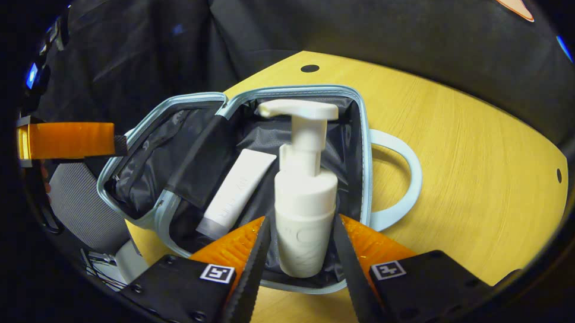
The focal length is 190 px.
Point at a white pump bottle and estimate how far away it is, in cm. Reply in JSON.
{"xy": [305, 197], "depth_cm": 10.4}
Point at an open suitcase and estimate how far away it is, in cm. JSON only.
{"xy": [364, 155], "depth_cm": 21.1}
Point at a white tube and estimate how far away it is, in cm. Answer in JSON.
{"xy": [236, 191], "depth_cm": 22.1}
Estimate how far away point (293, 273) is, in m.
0.126
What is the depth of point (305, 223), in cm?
10.8
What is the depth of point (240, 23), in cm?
57.6
